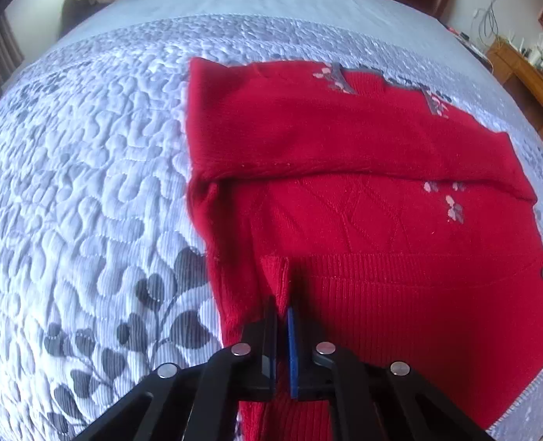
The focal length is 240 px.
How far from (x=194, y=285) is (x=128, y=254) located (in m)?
0.046

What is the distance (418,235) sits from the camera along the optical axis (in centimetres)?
15.2

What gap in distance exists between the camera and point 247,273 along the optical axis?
12.6 centimetres

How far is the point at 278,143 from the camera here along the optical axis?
167 millimetres

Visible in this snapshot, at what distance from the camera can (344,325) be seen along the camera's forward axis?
115 mm

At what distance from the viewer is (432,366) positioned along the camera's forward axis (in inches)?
4.06

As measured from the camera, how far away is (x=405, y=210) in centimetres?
16.2

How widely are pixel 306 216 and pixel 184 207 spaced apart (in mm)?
77

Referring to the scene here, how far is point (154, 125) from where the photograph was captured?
176 millimetres

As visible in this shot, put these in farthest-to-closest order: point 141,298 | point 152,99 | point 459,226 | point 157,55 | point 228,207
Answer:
1. point 157,55
2. point 152,99
3. point 459,226
4. point 228,207
5. point 141,298

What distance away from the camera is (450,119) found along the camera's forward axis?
256mm

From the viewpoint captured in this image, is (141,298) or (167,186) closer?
(141,298)

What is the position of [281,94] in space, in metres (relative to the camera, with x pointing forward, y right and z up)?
(0.198, 0.008, 0.117)

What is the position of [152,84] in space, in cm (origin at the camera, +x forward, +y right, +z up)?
(20.4, -12.8, 14.9)

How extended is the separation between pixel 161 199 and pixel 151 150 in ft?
0.160

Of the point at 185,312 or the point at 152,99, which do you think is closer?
the point at 185,312

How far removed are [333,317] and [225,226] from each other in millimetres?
78

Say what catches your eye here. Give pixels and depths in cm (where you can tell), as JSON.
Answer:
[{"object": "grey quilted bedspread", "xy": [98, 193], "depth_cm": 14.0}, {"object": "wooden dresser", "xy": [531, 80]}, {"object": "red sweater", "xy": [359, 224], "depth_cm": 14.9}]
